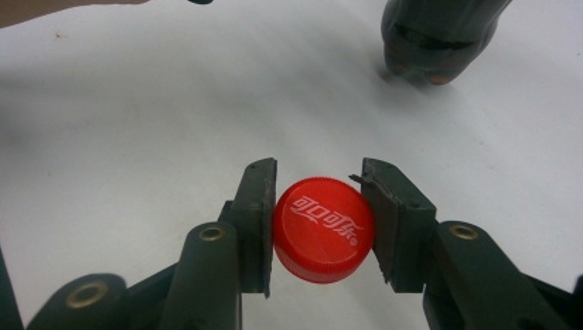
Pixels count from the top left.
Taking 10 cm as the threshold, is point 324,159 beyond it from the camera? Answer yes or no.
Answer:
yes
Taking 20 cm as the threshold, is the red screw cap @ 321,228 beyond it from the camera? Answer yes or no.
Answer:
no
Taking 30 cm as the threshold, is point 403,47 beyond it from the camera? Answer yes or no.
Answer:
no
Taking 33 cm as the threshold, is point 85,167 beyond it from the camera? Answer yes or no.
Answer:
no
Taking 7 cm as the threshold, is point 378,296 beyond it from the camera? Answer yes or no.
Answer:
yes
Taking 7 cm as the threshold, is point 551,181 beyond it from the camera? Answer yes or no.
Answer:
yes
